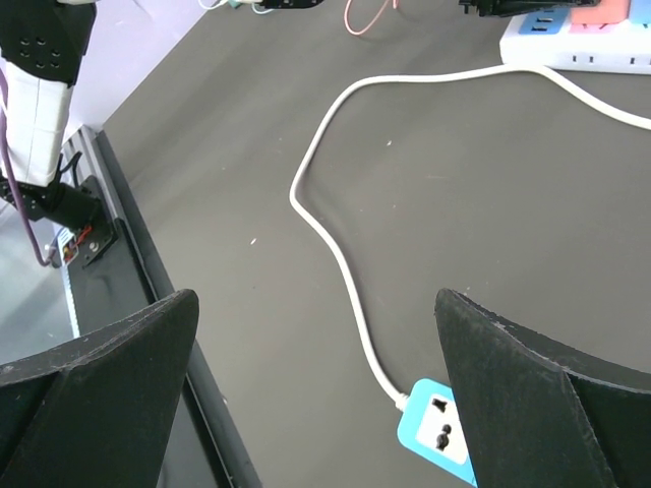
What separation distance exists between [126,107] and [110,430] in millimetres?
835

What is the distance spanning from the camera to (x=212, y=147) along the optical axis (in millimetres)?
576

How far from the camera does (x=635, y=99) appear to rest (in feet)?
1.040

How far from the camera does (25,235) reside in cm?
75.8

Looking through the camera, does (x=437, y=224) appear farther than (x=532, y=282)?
Yes

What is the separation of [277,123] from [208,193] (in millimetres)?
132

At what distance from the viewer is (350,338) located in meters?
0.352

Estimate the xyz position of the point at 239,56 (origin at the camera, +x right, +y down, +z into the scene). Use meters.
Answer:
(-0.140, -0.312, 0.646)

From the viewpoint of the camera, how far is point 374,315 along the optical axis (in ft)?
1.148

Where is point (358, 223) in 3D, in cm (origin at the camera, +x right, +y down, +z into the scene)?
(3.3, -2.4, 39.8)

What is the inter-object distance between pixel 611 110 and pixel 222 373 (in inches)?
16.64

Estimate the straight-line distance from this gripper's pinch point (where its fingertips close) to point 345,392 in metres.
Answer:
0.213

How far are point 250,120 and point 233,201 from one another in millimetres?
132

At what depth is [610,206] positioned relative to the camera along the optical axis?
0.964 feet

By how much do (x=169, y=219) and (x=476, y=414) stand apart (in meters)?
0.524

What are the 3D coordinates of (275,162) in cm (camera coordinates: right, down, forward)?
(-6.2, -10.6, 49.7)

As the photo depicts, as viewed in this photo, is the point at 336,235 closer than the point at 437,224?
No

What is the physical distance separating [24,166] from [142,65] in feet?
1.405

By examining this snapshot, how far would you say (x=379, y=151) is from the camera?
423mm

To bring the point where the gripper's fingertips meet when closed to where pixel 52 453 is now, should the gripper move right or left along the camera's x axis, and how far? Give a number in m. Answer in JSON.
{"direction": "left", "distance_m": 0.044}

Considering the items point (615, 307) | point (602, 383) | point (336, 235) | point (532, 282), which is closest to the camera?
point (602, 383)

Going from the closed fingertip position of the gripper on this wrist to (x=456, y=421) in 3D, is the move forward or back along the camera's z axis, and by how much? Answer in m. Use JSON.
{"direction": "forward", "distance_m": 0.110}

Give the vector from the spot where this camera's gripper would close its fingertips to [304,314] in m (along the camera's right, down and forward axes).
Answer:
(-0.016, 0.045, 0.236)

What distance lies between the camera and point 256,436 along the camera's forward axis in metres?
0.357

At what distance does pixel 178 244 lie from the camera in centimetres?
52.4

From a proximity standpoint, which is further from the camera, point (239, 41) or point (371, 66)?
point (239, 41)

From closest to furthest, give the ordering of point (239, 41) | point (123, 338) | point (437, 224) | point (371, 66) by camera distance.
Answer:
point (123, 338) → point (437, 224) → point (371, 66) → point (239, 41)
